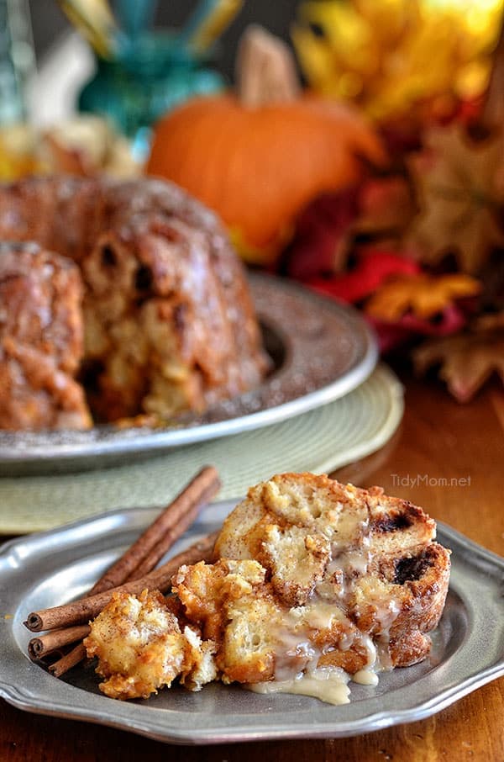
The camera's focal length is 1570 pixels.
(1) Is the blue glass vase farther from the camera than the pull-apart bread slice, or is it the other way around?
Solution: The blue glass vase sits farther back.
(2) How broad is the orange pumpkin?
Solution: Roughly 143 millimeters.
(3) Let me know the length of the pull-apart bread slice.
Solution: My estimate is 124 millimeters.
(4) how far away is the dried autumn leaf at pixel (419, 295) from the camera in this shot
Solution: The dried autumn leaf at pixel (419, 295) sits about 851 millimeters away.
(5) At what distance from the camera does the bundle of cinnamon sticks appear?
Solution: I'd estimate 566 millimeters.
